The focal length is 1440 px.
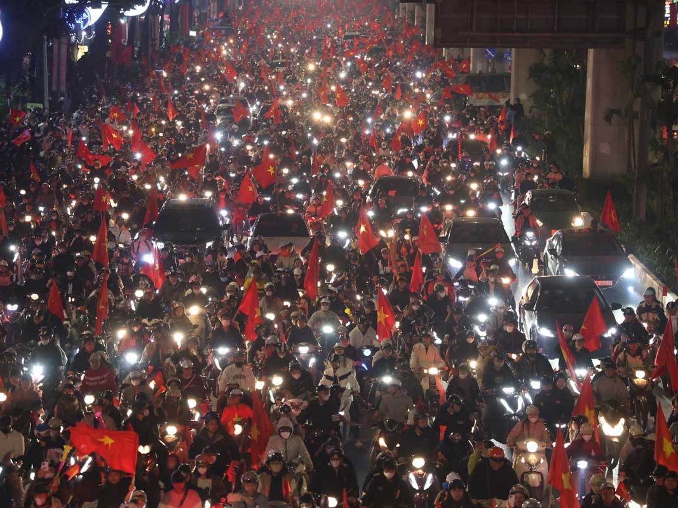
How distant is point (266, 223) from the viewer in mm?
24832

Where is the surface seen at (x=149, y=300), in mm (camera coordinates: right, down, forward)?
(-2465, 608, 18694)

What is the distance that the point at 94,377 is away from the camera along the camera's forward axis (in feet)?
49.7

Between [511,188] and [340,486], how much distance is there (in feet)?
79.0

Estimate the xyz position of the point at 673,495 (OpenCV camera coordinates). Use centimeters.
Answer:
(271, 195, 1165)

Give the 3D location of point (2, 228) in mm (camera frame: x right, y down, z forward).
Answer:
(-5595, -428, 23834)

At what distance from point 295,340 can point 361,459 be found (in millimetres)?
2112

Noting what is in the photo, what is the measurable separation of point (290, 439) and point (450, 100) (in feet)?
126

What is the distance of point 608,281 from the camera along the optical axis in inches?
906

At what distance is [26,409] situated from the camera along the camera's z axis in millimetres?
14265

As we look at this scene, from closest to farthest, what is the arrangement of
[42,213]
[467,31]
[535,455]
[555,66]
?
[535,455]
[42,213]
[467,31]
[555,66]

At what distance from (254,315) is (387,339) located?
8.82 ft

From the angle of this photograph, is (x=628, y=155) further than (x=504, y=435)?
Yes

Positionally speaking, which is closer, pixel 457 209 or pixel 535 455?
pixel 535 455

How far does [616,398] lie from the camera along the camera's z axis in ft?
49.2

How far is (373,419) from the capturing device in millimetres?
14356

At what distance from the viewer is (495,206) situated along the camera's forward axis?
27.6 meters

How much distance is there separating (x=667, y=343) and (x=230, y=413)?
16.3ft

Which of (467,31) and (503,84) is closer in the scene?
(467,31)

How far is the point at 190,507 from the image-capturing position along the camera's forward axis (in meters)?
11.5

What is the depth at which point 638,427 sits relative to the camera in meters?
14.1

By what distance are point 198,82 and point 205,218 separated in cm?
3932

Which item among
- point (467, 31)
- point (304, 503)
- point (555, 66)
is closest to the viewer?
point (304, 503)
